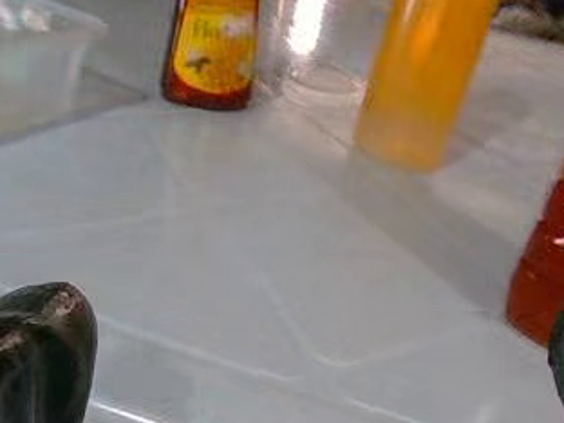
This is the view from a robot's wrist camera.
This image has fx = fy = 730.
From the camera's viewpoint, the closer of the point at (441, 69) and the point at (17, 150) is the point at (17, 150).
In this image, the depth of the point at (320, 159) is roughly four hundred fifteen millimetres.
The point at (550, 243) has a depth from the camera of two hundred seventy-two millimetres.
